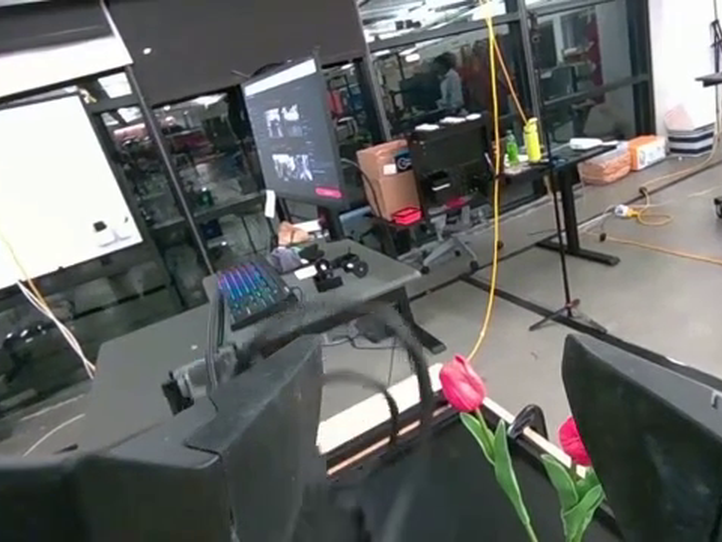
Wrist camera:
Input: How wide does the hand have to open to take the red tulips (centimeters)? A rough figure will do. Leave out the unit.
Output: 4
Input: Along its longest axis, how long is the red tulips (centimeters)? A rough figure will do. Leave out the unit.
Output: 5
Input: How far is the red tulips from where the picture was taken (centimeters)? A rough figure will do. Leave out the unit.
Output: 43
